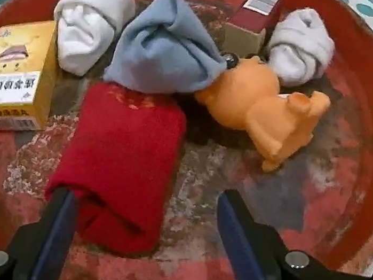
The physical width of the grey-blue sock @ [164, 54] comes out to 5 centimeters.
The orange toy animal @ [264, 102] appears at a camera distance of 17 centimeters.
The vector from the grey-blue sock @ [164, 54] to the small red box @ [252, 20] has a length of 11 centimeters.
